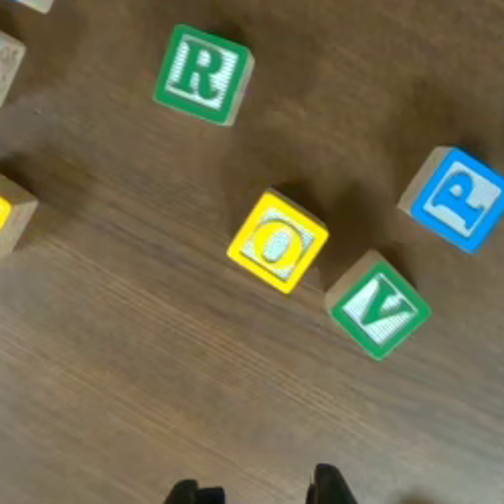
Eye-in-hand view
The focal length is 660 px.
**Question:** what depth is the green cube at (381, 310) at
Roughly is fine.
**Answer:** I'd say 26 cm.

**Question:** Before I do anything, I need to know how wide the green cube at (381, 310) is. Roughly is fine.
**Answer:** Close to 3 cm.

